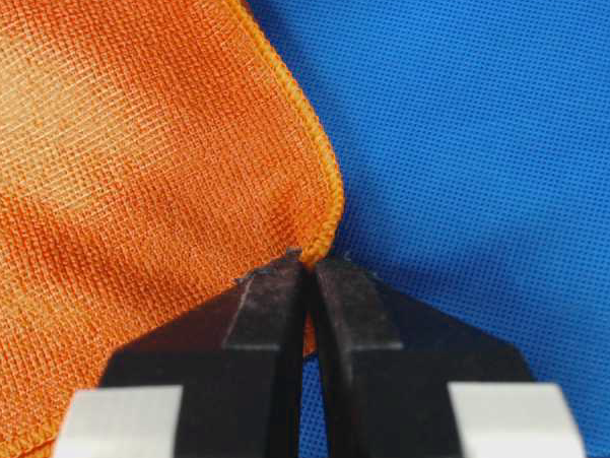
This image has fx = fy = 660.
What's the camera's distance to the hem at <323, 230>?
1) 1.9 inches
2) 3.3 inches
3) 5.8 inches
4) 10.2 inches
3
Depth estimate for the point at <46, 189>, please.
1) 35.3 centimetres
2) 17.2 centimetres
2
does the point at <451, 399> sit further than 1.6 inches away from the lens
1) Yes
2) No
1
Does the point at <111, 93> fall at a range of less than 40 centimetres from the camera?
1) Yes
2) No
1
